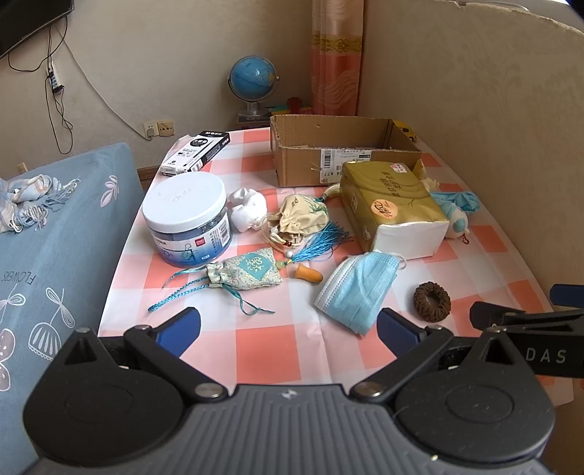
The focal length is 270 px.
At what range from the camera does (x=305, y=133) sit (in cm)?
46.7

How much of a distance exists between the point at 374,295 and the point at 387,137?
360 millimetres

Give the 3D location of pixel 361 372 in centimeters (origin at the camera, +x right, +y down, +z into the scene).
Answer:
(6.2, 10.8, 21.0)

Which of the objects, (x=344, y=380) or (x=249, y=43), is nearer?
(x=344, y=380)

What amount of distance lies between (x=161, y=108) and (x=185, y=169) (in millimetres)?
1051

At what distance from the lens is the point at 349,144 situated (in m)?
0.489

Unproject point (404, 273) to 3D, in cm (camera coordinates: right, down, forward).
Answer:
(13.2, 3.2, 29.1)

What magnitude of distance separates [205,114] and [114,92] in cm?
53.4

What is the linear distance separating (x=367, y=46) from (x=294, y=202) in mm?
789

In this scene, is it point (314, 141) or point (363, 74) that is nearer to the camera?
point (314, 141)

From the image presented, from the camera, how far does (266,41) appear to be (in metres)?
1.006

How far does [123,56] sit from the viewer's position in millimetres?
902

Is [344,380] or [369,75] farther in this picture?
[369,75]

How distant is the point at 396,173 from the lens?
328 mm

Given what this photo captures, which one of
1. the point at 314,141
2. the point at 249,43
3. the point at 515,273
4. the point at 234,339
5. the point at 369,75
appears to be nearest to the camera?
the point at 234,339

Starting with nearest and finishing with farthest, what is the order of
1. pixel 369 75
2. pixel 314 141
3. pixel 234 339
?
pixel 234 339
pixel 314 141
pixel 369 75

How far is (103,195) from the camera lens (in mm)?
673

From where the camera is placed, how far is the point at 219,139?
49.1 cm

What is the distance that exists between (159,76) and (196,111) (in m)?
0.281

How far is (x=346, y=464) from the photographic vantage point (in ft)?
0.122

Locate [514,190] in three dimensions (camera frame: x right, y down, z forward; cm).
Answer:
(35.9, -8.8, 31.5)

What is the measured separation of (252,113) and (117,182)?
0.682 m

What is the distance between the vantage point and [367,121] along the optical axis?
45.9cm
